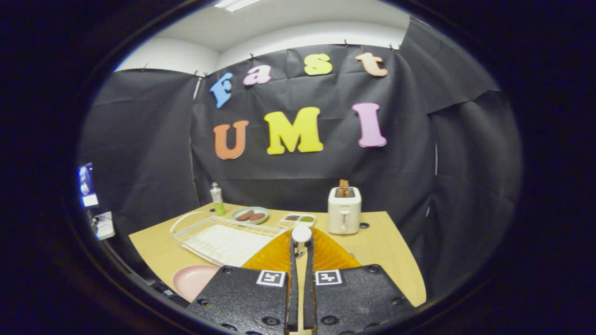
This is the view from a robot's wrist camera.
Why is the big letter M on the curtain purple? The M on the curtain is actually yellow, not purple.
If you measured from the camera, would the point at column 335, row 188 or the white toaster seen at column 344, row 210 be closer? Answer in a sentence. Depth-wise, of the point at column 335, row 188 and the white toaster seen at column 344, row 210, the nearer is the white toaster seen at column 344, row 210.
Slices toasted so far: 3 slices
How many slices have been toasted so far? 3 slices
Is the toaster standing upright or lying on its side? Upright
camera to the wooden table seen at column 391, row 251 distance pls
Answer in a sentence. The image puts the wooden table seen at column 391, row 251 at a depth of 34.6 cm.
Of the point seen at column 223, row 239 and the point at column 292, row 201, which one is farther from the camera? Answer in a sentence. As for the point at column 292, row 201 and the point seen at column 223, row 239, the farther away is the point at column 292, row 201.
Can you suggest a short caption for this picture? Gripper facing a breakfast table
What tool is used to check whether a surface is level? A spirit level
